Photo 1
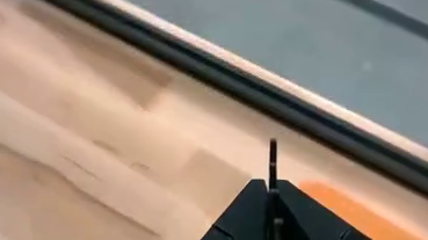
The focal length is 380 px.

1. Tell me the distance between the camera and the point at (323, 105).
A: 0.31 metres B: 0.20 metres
A: 0.31 metres
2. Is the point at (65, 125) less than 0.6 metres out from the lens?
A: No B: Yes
B: Yes
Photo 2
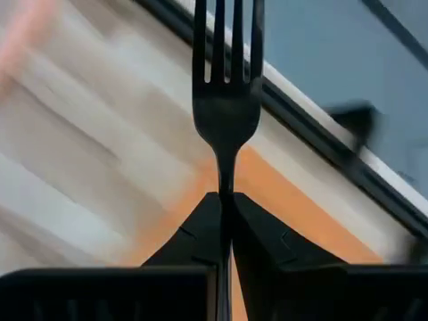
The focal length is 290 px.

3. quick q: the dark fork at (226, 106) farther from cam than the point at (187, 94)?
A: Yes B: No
B: No
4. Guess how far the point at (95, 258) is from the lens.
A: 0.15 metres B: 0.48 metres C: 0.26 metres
C: 0.26 metres
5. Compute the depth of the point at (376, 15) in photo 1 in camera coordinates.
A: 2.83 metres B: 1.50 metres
B: 1.50 metres
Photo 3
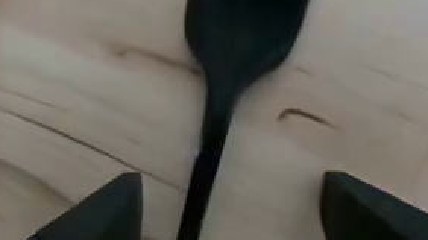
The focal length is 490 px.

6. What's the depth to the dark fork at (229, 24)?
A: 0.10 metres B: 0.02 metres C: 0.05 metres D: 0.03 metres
A: 0.10 metres
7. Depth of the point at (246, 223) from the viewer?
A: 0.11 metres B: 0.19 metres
A: 0.11 metres
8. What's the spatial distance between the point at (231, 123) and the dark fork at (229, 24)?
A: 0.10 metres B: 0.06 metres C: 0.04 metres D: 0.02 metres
D: 0.02 metres
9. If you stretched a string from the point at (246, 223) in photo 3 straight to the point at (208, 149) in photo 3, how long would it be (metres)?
0.02 metres
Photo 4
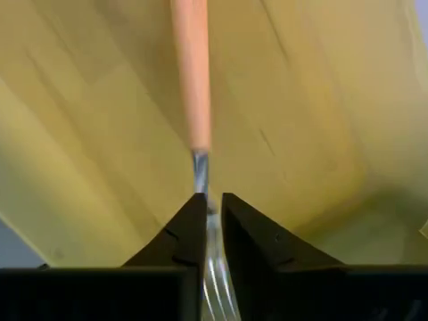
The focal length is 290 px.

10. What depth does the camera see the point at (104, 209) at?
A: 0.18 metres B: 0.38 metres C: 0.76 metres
A: 0.18 metres
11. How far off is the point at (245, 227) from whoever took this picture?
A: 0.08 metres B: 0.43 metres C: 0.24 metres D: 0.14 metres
A: 0.08 metres
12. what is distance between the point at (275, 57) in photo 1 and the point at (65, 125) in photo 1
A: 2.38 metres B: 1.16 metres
B: 1.16 metres
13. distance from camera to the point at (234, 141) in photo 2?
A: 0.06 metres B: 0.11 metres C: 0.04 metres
B: 0.11 metres
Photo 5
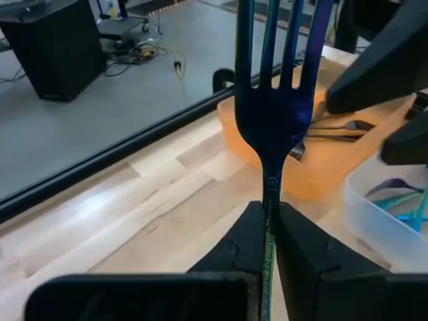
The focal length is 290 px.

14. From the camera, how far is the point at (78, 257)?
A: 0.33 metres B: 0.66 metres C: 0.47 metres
A: 0.33 metres
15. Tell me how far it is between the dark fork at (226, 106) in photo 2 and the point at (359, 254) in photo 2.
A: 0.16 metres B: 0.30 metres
B: 0.30 metres
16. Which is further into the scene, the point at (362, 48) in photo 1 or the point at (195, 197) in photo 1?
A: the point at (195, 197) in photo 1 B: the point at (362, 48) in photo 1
B: the point at (362, 48) in photo 1
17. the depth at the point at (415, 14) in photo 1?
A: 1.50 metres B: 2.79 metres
A: 1.50 metres
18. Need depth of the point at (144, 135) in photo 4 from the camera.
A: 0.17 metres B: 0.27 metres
A: 0.17 metres
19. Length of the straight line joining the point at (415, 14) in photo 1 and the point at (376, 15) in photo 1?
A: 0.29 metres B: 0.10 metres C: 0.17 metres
C: 0.17 metres
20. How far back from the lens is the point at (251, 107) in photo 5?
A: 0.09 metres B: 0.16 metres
A: 0.09 metres
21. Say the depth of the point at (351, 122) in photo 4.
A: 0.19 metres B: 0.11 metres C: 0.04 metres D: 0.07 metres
A: 0.19 metres
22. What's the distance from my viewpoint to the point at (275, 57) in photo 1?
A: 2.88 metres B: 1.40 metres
B: 1.40 metres
